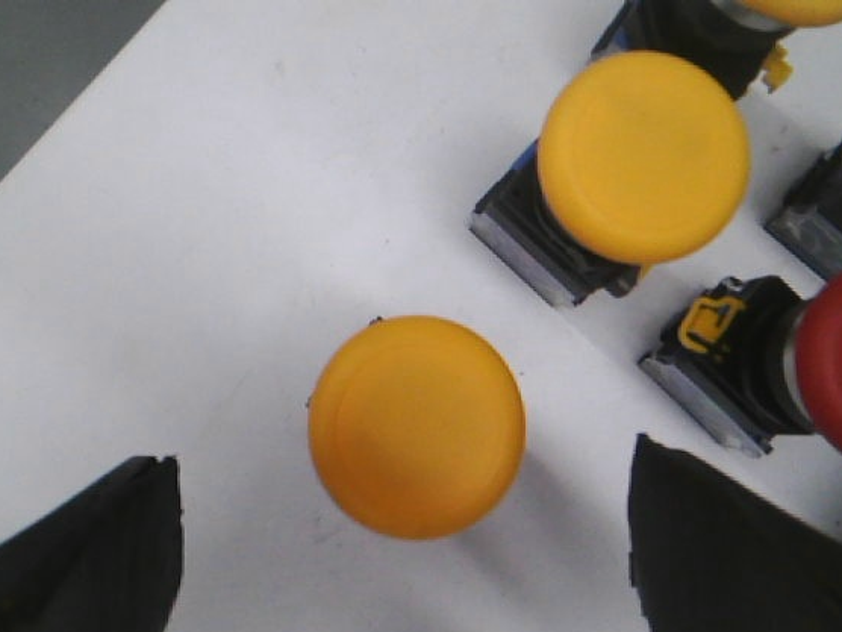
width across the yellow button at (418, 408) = 37 mm
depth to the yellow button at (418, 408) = 127 mm
